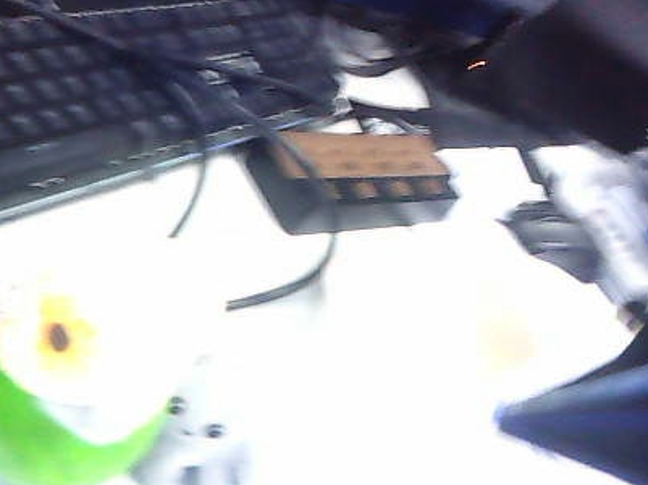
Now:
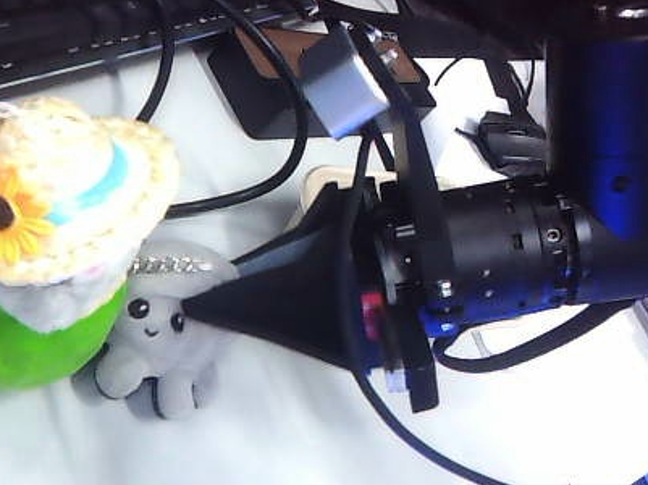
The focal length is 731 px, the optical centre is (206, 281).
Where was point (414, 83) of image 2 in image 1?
[442, 176]
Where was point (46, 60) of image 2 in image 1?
[92, 173]
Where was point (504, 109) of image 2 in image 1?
[539, 194]
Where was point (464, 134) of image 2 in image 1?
[501, 222]
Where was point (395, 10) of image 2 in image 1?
[423, 104]
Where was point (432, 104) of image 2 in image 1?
[458, 196]
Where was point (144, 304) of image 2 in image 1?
[182, 402]
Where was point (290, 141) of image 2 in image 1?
[326, 235]
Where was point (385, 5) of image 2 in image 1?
[414, 99]
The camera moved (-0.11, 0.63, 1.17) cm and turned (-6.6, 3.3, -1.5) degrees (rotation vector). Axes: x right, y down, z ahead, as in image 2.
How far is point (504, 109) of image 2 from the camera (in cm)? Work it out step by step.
Same point in image 1: (539, 194)
Lens distortion: small
With the camera's turn undone = (539, 194) rotated by (6.6, -3.3, 1.5) degrees = (499, 118)
Disparity in y = 118 - 109 = 9 px, too small to triangulate
Depth by eye ≈ 73.0 cm
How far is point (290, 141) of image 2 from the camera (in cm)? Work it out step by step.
Same point in image 1: (326, 235)
Lens distortion: small
With the camera's turn undone = (326, 235) rotated by (6.6, -3.3, 1.5) degrees = (287, 153)
Disparity in y = 153 - 141 = 12 px
Pixels from centre = 153 - 281 = -128 px
Depth = (focal length * move down - pixels from centre * move ahead) / disparity = (731 * 0.63 - (-128) * 1.17) / 12 = (460.53 - (-149.76)) / 12 = 610.29 / 12 = 50.9 cm
